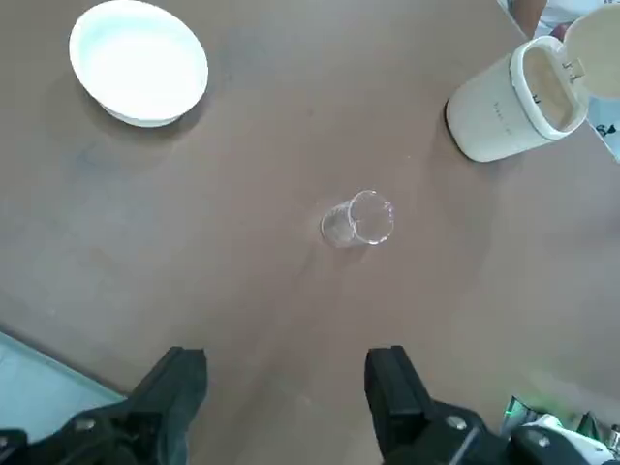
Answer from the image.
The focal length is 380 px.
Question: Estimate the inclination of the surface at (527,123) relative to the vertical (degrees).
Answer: 1

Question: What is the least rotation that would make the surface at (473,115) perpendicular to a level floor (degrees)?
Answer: 6

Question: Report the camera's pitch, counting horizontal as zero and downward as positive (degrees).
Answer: 63

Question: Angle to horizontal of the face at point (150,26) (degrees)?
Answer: 48

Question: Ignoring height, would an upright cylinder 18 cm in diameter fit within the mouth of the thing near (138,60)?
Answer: Nope.

